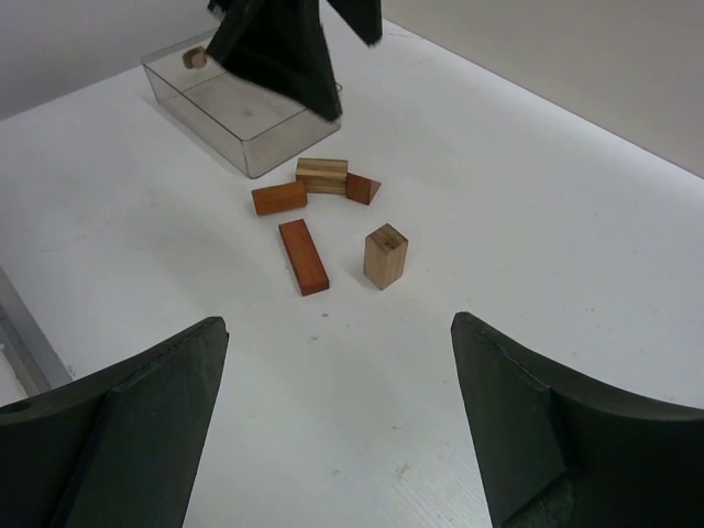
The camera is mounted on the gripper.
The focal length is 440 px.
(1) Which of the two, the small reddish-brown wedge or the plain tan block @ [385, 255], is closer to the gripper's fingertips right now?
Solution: the plain tan block
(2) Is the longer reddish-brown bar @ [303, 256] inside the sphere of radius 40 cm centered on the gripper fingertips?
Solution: yes
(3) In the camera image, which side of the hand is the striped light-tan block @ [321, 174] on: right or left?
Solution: left
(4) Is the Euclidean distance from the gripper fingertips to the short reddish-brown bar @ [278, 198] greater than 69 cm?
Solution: no
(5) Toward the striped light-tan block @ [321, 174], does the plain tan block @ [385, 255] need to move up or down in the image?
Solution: up
